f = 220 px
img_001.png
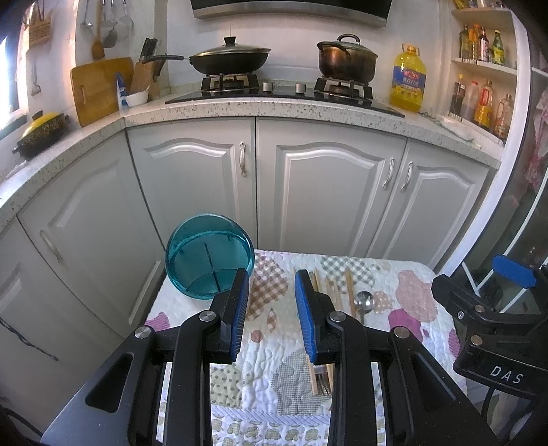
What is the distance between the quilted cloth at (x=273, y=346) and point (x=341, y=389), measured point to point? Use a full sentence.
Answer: Measured point to point, the quilted cloth at (x=273, y=346) and point (x=341, y=389) are 11.2 in apart.
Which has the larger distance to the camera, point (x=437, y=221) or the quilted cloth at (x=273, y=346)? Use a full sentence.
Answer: Between point (x=437, y=221) and the quilted cloth at (x=273, y=346), the more distant from the lens is point (x=437, y=221).
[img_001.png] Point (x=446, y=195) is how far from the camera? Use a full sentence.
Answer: Looking through the camera, point (x=446, y=195) is about 23.9 in away.
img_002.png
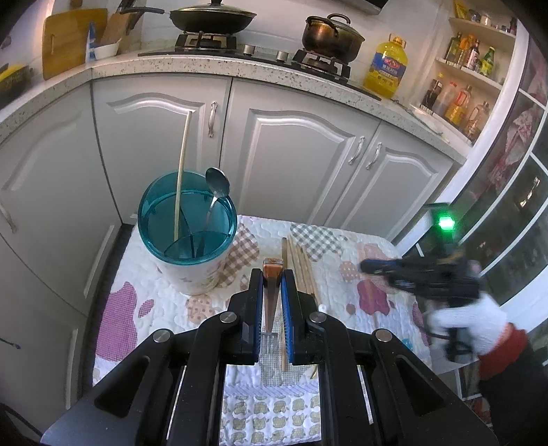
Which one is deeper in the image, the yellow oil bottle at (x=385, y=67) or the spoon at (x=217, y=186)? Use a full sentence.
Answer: When the spoon at (x=217, y=186) and the yellow oil bottle at (x=385, y=67) are compared by camera distance, the farther is the yellow oil bottle.
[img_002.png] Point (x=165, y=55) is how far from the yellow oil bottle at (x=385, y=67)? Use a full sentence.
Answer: The yellow oil bottle at (x=385, y=67) and point (x=165, y=55) are 36.4 in apart.
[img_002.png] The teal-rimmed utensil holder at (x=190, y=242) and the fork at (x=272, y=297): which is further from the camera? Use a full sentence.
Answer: Of the teal-rimmed utensil holder at (x=190, y=242) and the fork at (x=272, y=297), the camera is farther from the teal-rimmed utensil holder.
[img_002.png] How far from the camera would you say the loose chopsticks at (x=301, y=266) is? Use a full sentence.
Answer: Seen from the camera, the loose chopsticks at (x=301, y=266) lies at a depth of 14.9 in.
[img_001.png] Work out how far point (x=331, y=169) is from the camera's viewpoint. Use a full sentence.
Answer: The range from the camera to point (x=331, y=169) is 24.1 in.
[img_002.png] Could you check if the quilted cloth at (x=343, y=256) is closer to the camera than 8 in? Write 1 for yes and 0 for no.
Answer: 0
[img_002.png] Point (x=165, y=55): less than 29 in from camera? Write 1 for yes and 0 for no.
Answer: 1
